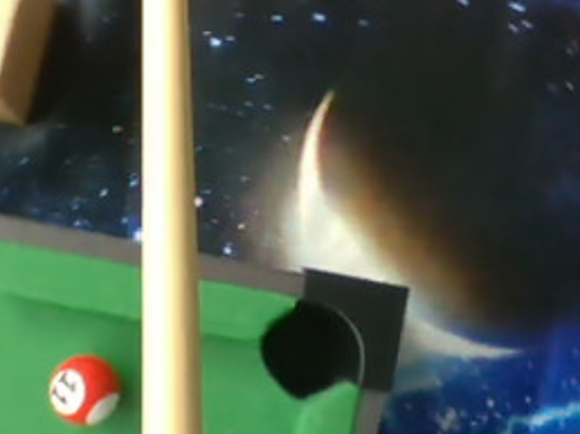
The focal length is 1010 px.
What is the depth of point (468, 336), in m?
0.424
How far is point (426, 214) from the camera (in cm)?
42.9
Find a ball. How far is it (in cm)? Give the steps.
Position in the image: (82, 383)
Edge pixels: (50, 390), (118, 390)
Size in pixels = 118 - 50 = 68 px
Real size ≈ 2.3 cm
Depth = focal length × real size / size in pixels = 1010 × 2.3 / 68 = 34.2 cm
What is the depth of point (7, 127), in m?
0.439
